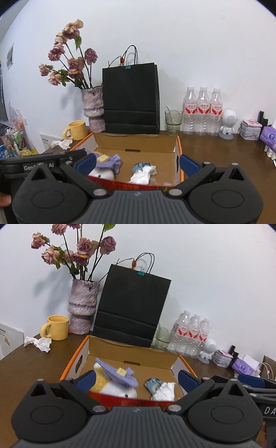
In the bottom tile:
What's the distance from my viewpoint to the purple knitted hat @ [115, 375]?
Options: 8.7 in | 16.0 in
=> 8.7 in
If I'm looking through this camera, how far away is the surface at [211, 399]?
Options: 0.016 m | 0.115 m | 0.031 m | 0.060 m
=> 0.060 m
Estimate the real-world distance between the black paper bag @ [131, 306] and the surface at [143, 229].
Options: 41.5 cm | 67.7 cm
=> 41.5 cm
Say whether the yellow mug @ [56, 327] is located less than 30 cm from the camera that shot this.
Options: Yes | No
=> No
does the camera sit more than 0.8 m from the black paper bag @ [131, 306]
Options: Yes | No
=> No
